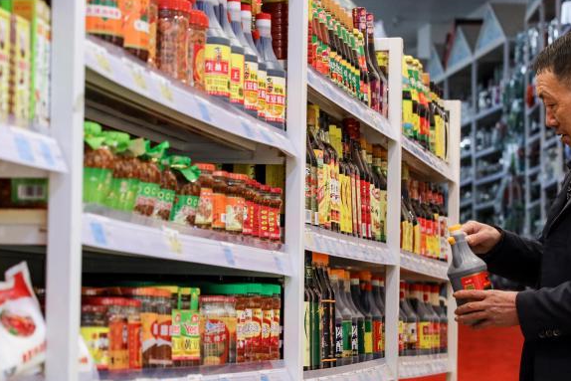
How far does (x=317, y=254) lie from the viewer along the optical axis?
3.47 metres

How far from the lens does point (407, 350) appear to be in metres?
4.54

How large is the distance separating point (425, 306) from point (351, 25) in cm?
150

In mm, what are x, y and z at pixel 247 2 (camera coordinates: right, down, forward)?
(-104, -509, 3086)

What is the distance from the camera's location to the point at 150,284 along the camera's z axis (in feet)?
8.03

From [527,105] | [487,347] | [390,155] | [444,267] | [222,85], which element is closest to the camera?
[222,85]

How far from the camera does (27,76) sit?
1811mm

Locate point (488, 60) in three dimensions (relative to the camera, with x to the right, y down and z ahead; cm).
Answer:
(250, -160, 1407)

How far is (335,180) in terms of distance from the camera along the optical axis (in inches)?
138

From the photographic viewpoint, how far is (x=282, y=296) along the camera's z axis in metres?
3.03

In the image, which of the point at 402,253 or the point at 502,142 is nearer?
the point at 402,253

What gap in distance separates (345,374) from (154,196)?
4.75 ft

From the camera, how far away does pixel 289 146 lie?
3022 millimetres

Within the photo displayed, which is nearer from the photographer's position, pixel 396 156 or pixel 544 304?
pixel 544 304

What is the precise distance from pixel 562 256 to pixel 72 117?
5.69 ft

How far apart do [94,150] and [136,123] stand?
849 mm

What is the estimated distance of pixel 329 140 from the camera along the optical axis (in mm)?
3628

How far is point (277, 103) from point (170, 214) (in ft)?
2.16

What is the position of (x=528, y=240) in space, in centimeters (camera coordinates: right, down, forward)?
(79, 16, 369)

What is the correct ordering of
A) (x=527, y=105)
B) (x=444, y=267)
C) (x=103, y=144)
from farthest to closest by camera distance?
(x=527, y=105) → (x=444, y=267) → (x=103, y=144)

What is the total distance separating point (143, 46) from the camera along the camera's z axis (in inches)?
86.2

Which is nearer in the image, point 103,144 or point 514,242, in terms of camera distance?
point 103,144

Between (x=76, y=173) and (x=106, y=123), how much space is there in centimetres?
94
